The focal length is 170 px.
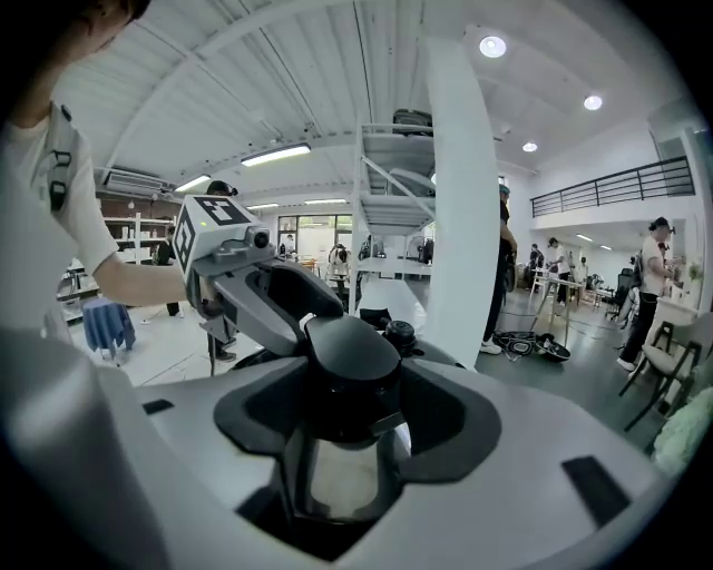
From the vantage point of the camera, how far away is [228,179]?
3.26 meters

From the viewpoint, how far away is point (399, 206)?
107.8 centimetres

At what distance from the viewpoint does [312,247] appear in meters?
5.65

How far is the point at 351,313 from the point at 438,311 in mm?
511

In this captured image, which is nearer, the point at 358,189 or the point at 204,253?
the point at 204,253

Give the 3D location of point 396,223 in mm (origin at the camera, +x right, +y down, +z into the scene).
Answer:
(415, -578, 1670)

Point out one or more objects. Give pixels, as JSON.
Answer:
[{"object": "small black knob", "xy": [400, 333]}]

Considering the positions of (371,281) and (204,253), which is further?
(371,281)

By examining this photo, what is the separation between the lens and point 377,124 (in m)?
0.81

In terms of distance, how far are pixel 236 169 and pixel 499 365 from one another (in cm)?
528.4

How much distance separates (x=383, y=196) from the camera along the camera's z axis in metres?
0.93

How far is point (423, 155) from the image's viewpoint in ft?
3.34

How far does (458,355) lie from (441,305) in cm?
28.9

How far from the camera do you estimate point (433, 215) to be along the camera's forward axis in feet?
2.80

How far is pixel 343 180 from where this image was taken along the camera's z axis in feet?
12.57

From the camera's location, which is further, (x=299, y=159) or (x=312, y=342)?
(x=299, y=159)

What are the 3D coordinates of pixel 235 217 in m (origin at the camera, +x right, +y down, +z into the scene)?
(-0.129, -0.066, 0.153)

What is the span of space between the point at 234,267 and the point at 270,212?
20.686ft
